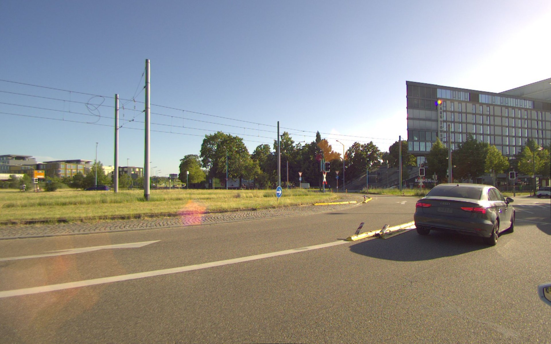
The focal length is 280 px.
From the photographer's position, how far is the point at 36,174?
2338 inches

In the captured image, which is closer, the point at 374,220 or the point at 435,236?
the point at 435,236

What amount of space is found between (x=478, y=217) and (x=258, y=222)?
5.94 m

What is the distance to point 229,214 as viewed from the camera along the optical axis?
414 inches

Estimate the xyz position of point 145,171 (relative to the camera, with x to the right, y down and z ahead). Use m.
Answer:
(-8.24, -0.13, 17.59)

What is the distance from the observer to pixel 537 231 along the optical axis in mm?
8171

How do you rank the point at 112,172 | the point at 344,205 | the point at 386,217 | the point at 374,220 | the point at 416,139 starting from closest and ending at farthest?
the point at 374,220 → the point at 386,217 → the point at 344,205 → the point at 112,172 → the point at 416,139

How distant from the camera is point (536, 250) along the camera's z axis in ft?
19.9

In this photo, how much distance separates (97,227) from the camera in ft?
26.0

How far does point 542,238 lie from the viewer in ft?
23.5

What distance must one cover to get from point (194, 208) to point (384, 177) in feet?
249

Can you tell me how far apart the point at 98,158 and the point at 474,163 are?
292 feet

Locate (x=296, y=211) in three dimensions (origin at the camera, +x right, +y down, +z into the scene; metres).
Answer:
(0.79, 1.52, 11.85)

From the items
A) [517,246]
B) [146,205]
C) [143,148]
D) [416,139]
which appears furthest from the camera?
[416,139]

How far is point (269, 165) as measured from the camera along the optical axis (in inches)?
2535

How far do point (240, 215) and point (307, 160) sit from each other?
50868 millimetres

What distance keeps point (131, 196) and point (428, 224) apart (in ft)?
53.4

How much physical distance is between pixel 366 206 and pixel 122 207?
11.5 metres

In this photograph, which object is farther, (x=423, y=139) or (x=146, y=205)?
(x=423, y=139)

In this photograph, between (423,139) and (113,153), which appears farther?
(423,139)

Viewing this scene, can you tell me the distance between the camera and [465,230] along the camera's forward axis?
606 cm

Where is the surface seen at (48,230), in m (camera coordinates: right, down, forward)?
(-6.00, 1.42, 7.42)

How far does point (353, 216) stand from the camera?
36.6ft
